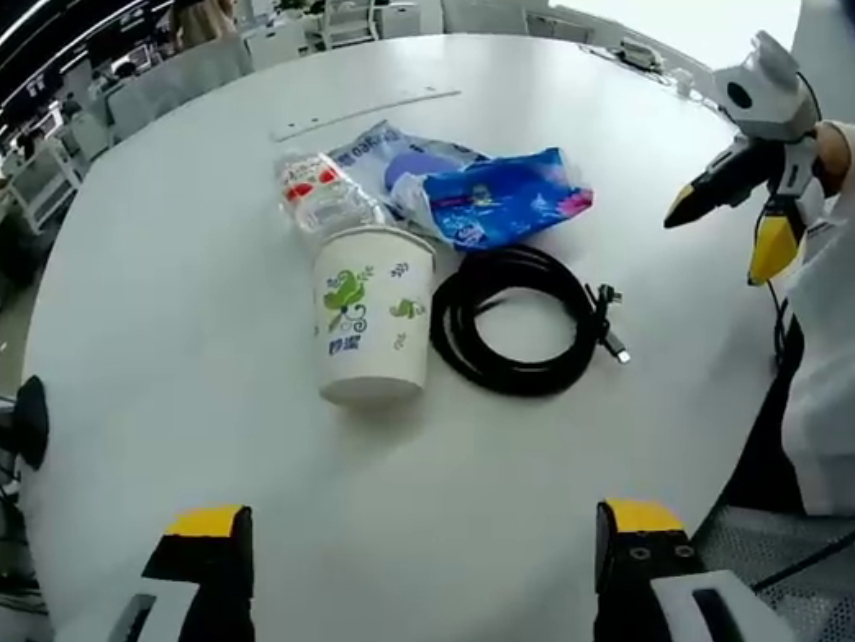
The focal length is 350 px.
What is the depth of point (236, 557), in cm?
7.1
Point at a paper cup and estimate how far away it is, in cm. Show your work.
Position in the image: (372, 271)
Endpoints: (316, 316), (428, 316)
Size in the image = 428 - 316 = 112 px
True size: about 5.5 cm
Distance from the camera = focal length * true size / size in the image = 350 * 5.5 / 112 = 17.2 cm
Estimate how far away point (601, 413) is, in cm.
19.3
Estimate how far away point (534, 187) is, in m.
0.24
